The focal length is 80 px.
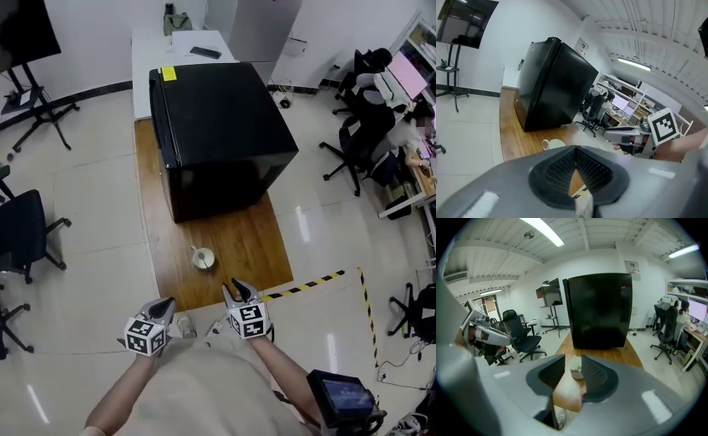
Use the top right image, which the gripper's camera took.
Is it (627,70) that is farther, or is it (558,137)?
(627,70)

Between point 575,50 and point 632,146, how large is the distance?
95.66 inches

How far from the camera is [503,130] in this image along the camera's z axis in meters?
0.350

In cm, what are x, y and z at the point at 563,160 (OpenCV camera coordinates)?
(-0.9, 5.8, 8.4)

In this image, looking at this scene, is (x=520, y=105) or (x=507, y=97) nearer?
(x=520, y=105)

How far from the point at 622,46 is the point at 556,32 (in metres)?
2.287

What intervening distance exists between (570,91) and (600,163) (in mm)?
430

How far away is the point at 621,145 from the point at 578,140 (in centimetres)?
39.6

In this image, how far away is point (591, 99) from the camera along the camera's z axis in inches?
80.08

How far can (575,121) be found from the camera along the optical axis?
91.56 inches

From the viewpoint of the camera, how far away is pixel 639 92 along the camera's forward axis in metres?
2.793

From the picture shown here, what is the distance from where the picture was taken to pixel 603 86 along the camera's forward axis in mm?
3452

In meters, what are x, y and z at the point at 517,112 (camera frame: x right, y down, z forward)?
(-0.351, 0.021, 0.481)

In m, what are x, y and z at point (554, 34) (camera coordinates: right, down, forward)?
(-0.402, -1.683, 1.467)

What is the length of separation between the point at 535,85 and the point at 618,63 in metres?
4.473

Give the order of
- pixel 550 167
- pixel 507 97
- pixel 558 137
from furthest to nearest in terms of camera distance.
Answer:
pixel 507 97 > pixel 558 137 > pixel 550 167

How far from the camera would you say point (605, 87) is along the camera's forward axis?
340.1 centimetres

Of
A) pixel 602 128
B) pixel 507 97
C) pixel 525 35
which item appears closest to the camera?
pixel 507 97

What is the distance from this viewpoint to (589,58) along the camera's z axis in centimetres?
241.4

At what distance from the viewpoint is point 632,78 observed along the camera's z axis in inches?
134.75

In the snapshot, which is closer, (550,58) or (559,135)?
(550,58)

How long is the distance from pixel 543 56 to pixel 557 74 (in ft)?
0.335

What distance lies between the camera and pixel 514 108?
1.779ft
